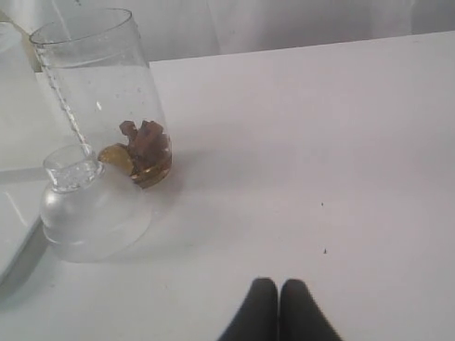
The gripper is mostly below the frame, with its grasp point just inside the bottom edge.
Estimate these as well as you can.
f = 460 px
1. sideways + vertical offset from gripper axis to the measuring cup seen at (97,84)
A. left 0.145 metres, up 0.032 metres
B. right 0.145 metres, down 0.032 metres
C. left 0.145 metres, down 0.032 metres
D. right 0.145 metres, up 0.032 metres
A
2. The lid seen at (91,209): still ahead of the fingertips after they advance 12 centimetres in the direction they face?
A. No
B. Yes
B
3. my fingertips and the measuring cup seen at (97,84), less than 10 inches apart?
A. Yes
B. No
B
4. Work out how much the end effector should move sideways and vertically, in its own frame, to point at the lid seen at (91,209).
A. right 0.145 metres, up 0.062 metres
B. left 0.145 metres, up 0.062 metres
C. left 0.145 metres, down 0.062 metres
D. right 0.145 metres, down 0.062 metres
C
